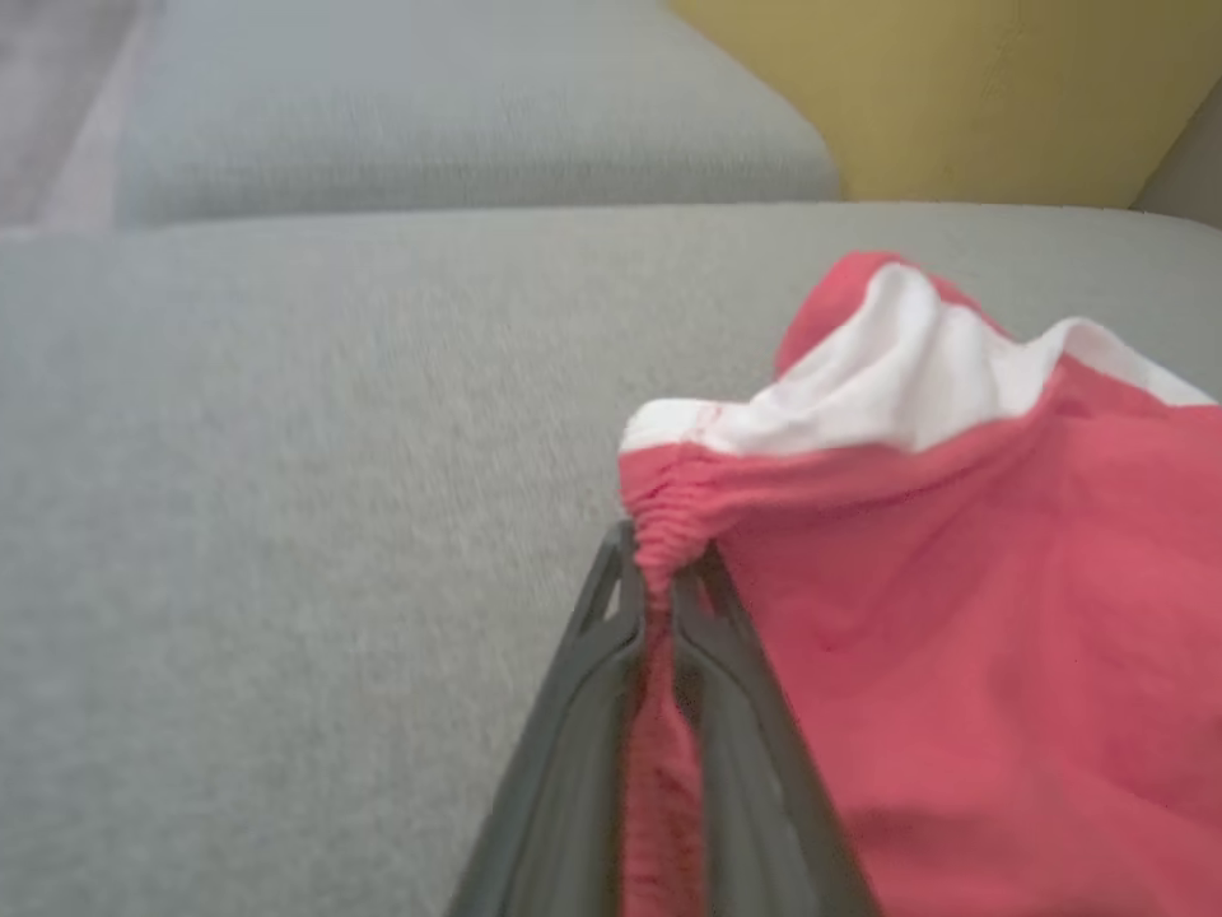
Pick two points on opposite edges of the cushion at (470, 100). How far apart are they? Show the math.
Physical span ≈ 52.2 cm
Opposite edges: (130, 113), (770, 90)
Span in pixels = √((770 - 130)² + (113 - 90)²) = 640 px
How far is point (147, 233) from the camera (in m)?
0.24
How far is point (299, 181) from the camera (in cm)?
38.1
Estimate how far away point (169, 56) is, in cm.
43.9
